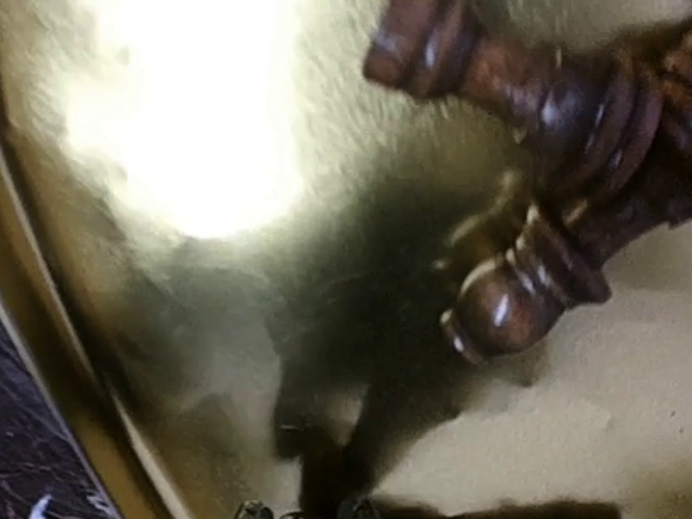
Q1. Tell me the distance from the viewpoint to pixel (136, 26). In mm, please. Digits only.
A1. 70

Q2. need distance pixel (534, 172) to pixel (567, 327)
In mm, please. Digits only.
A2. 25

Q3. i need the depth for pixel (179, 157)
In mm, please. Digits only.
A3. 78

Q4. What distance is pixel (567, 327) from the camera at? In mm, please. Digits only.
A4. 82

